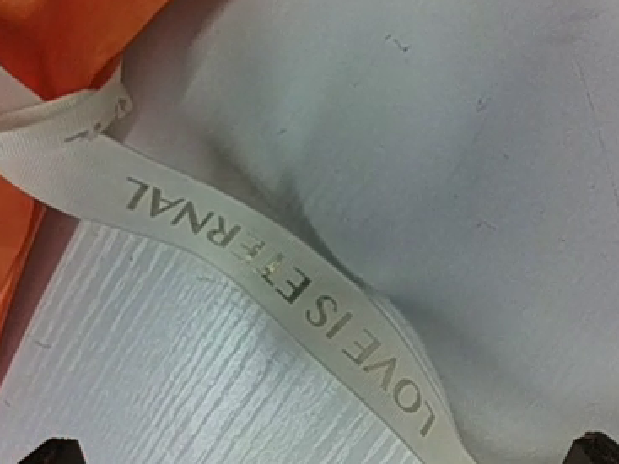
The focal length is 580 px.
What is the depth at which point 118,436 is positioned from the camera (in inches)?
7.21

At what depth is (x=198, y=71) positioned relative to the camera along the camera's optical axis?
16.3 centimetres

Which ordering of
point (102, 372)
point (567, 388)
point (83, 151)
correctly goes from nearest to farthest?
point (83, 151) → point (567, 388) → point (102, 372)

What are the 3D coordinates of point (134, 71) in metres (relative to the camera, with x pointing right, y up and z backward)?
(-0.053, 0.048, -0.166)

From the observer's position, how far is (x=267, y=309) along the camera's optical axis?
169mm

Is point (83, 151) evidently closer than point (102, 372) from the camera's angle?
Yes

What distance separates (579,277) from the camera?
15.4cm

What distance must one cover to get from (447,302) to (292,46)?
0.278ft

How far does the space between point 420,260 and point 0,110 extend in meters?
0.117

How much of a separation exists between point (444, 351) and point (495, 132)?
0.064 meters

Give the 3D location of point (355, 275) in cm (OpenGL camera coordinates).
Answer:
(1.3, -1.2, -16.4)

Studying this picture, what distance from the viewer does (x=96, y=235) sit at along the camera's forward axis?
174mm

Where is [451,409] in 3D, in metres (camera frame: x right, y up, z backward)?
(0.042, -0.053, -0.165)

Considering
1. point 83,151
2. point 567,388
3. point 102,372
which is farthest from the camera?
point 102,372

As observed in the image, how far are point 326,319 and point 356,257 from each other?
2.0 centimetres

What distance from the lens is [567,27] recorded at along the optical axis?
145 mm

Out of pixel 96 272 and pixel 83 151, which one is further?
pixel 96 272

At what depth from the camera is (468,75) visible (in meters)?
0.152

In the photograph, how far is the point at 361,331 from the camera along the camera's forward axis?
0.543 ft

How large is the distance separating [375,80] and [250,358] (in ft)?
0.292

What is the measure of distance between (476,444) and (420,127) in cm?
9.7

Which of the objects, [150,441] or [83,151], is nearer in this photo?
[83,151]

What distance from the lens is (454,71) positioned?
0.152 metres
